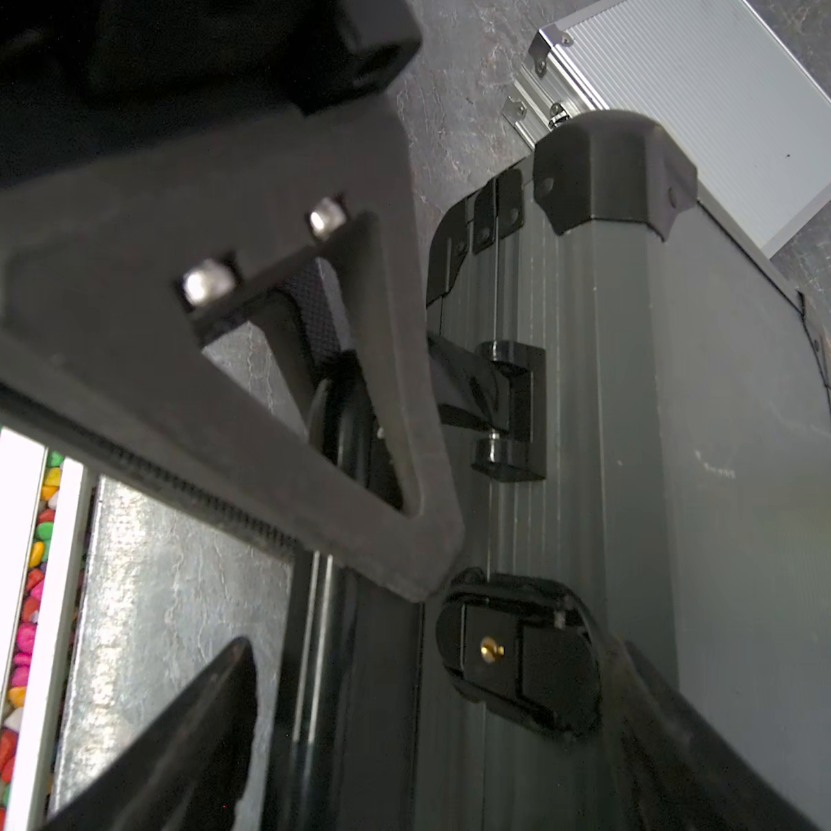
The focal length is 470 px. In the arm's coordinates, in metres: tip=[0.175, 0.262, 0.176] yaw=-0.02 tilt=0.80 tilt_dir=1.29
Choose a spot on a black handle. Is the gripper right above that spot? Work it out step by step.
Black handle: pixel (316, 719)
Where the gripper would land: (347, 599)
Offset right in the picture ≈ -0.022 m
Offset up in the picture ≈ -0.007 m
Picture right, in the arm's axes = (cos(yaw), sin(yaw)) = (cos(-0.02), sin(-0.02)) = (1.000, -0.020)
Picture up, in the arm's axes = (-sin(yaw), cos(yaw)) = (0.020, 1.000)
Move = offset right · picture right + offset up · picture up = -0.022 · (1.000, -0.020) + (-0.007) · (0.020, 1.000) = (-0.022, -0.007) m
New position = tip + move = (0.175, 0.262) + (-0.022, -0.007) = (0.153, 0.255) m
Distance to move = √((-0.022)² + (-0.007)²) = 0.023 m
Lined up (within 0.02 m)? 0.023 ≥ 0.02, so no
